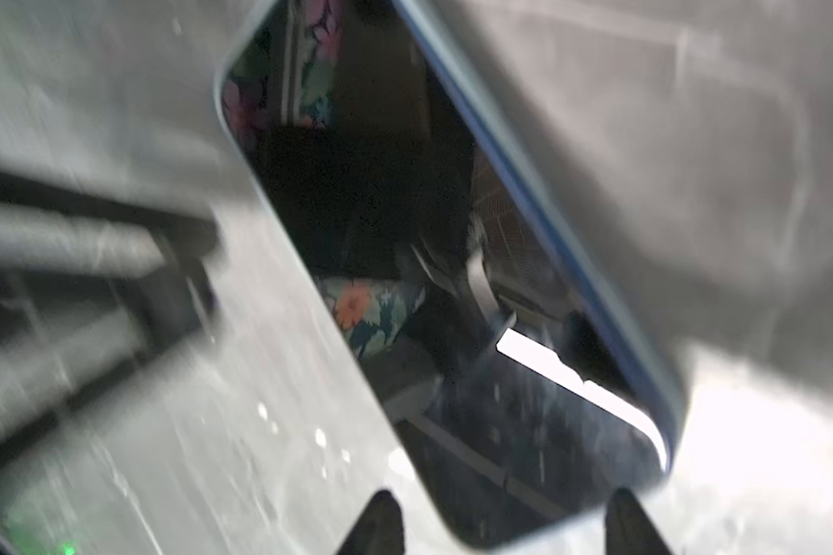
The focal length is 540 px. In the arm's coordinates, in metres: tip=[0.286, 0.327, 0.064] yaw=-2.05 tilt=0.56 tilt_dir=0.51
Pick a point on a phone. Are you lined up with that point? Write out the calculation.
Phone: pixel (523, 383)
Going straight down, the gripper lands at: (573, 394)
Error right in the image ≈ -0.013 m
Error up in the image ≈ 0.000 m
Image right, in the arm's axes = (cos(yaw), sin(yaw)) = (cos(-2.05), sin(-2.05)) = (-0.461, -0.887)
Image up, in the arm's axes = (-sin(yaw), cos(yaw)) = (0.887, -0.461)
Move = error right · image right + error up · image up = -0.013 · (-0.461, -0.887) + 0.000 · (0.887, -0.461) = (0.006, 0.012) m
New position = tip + move = (0.286, 0.327) + (0.006, 0.012) = (0.292, 0.339) m
Distance to move = √(0.006² + 0.012²) = 0.013 m
Lined up (within 0.02 m)? 0.013 < 0.02, so yes
